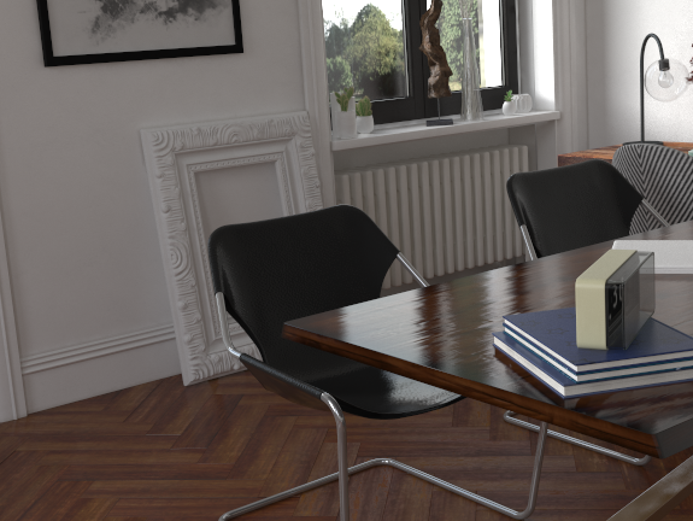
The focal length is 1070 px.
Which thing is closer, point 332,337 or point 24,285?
point 332,337

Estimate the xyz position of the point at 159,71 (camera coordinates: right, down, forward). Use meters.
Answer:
(-0.77, -0.78, 4.39)

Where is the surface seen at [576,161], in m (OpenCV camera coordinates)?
(1.10, -0.48, 5.10)

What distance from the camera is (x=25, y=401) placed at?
4.21 metres

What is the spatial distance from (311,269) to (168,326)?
1.57 metres

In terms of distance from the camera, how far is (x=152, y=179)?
436 cm

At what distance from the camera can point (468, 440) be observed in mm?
3641

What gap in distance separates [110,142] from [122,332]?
78 centimetres

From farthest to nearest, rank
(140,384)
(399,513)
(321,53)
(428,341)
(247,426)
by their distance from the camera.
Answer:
(321,53)
(140,384)
(247,426)
(399,513)
(428,341)

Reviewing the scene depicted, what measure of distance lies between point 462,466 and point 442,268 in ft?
7.53

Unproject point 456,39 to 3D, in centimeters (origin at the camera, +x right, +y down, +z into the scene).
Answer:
(59, -119, 572)

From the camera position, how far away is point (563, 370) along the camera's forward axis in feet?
6.01

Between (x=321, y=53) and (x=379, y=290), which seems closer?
(x=379, y=290)

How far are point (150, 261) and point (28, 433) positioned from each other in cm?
88

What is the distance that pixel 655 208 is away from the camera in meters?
4.18

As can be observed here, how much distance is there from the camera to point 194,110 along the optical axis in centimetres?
450

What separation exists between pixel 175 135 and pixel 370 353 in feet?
8.12

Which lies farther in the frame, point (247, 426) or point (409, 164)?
point (409, 164)

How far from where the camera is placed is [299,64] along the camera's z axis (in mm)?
4794

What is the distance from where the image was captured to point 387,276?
17.8 feet

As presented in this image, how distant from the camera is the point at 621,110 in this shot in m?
5.81

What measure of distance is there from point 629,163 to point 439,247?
5.15ft

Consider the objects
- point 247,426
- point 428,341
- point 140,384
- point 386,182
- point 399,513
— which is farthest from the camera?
point 386,182
